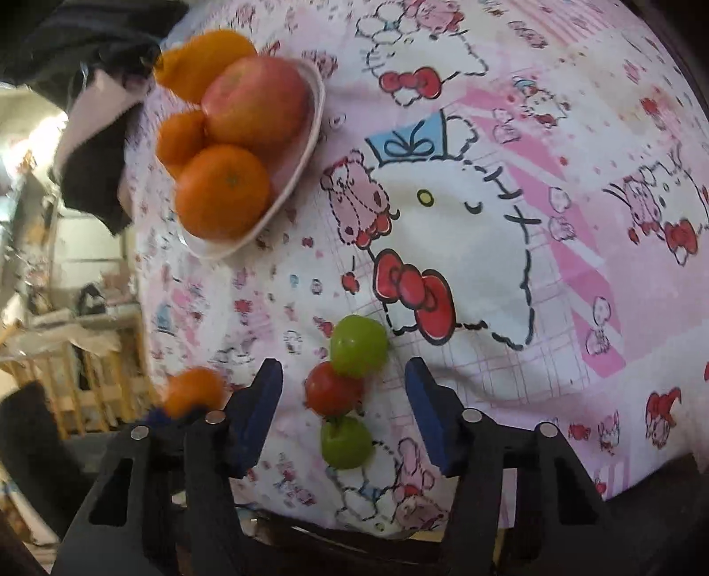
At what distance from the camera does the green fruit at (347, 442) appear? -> 139 millimeters
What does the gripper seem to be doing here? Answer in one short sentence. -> It seems to be reaching for the small round fruits on the tablecloth.
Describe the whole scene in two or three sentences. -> A black two-fingered gripper is held over a table covered with a pink and white cartoon-print cloth. Small green and red round fruits sit between its fingers, and a pale dish of larger orange, red and yellow fruits is at the upper left. A blurry, cluttered room shows beyond the table's edge.
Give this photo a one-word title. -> Fruit
